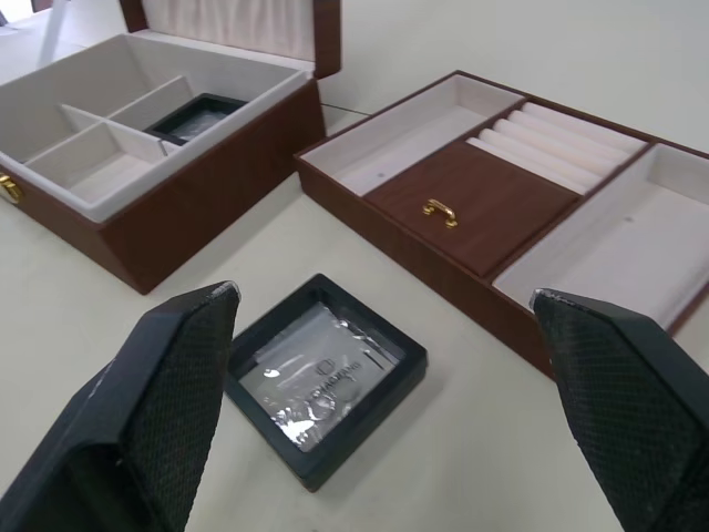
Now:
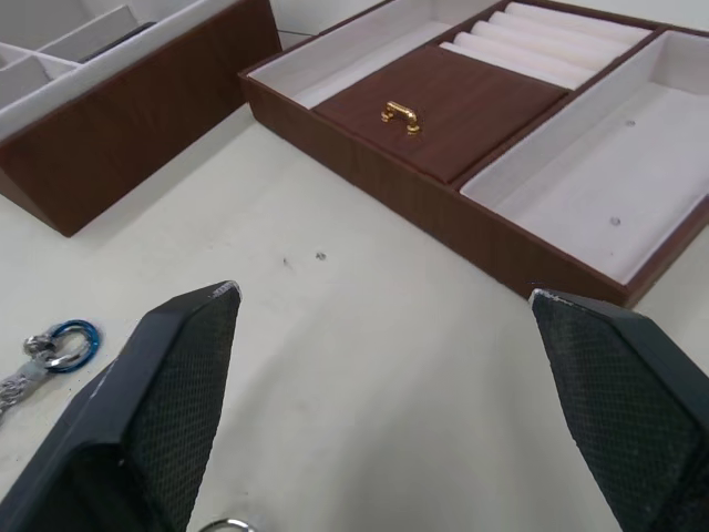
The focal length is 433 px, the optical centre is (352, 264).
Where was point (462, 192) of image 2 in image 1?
[494, 285]
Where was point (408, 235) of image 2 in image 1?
[444, 312]
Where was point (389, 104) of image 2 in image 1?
[430, 201]
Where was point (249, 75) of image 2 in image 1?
[302, 157]
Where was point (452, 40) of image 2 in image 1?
[478, 135]
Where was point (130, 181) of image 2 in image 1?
[196, 246]
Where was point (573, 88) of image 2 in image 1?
[583, 193]
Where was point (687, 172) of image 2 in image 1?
[676, 267]
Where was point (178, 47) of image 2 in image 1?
[246, 133]
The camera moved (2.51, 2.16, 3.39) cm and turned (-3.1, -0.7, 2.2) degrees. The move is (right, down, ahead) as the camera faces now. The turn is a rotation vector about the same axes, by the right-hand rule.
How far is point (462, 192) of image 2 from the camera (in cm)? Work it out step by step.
In image 1: (494, 285)
Lens distortion: small
With the camera's turn undone = (494, 285) rotated by (3.1, 0.7, -2.2) degrees = (500, 256)
Disparity in y = 256 − 192 = 64 px
Pixels from centre = 256 − 264 = -8 px
Depth = (focal length × move down − pixels from centre × move ahead) / disparity = (433 × 2.16 − (-8) × 3.39) / 64 = (935.28 − (-27.12)) / 64 = 962.4 / 64 = 15.0 cm
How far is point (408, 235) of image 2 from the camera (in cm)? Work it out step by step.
In image 1: (444, 312)
Lens distortion: small
With the camera's turn undone = (444, 312) rotated by (3.1, 0.7, -2.2) degrees = (450, 285)
Disparity in y = 285 − 235 = 50 px
Pixels from centre = 285 − 264 = 21 px
Depth = (focal length × move down − pixels from centre × move ahead) / disparity = (433 × 2.16 − 21 × 3.39) / 50 = (935.28 − 71.19) / 50 = 864.09 / 50 = 17.3 cm
